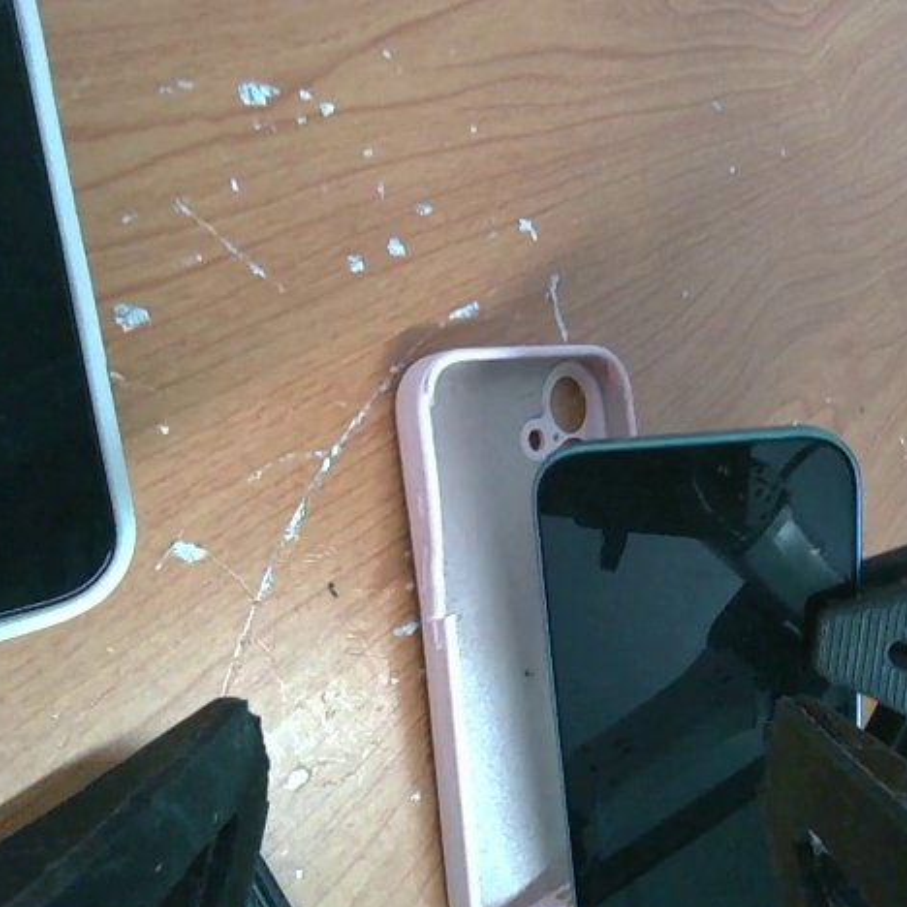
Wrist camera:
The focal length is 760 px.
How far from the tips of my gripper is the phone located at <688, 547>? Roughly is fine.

8 cm.

